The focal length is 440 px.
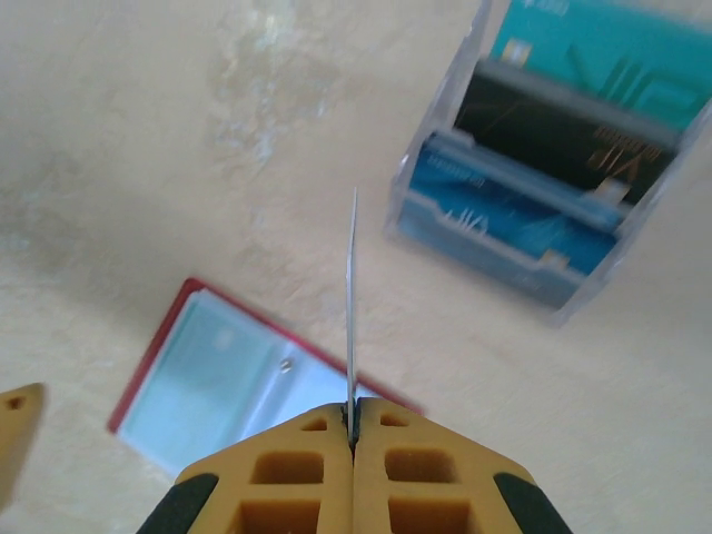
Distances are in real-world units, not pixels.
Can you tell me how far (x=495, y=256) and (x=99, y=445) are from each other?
257 millimetres

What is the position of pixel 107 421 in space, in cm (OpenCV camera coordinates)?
(-15.1, 9.6, 26.7)

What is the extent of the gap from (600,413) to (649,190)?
11.0 cm

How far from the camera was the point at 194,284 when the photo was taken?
0.879 ft

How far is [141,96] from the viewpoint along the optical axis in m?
0.297

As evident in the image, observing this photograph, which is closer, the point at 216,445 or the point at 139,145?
the point at 216,445

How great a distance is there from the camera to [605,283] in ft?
0.705

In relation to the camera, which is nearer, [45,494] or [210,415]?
[210,415]

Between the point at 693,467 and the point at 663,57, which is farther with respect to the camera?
the point at 693,467

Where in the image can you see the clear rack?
[422,167]

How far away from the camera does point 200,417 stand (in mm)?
244

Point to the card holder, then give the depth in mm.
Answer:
[151, 358], 261 mm

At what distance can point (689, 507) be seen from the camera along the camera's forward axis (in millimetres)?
202

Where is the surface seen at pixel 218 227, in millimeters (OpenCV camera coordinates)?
(-83, -23, 271)

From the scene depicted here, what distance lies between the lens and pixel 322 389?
238 millimetres

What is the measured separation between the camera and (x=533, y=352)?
8.85 inches

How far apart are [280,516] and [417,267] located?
191mm

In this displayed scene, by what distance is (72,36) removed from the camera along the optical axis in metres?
0.316

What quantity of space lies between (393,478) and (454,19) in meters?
0.266

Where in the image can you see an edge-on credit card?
[350,323]
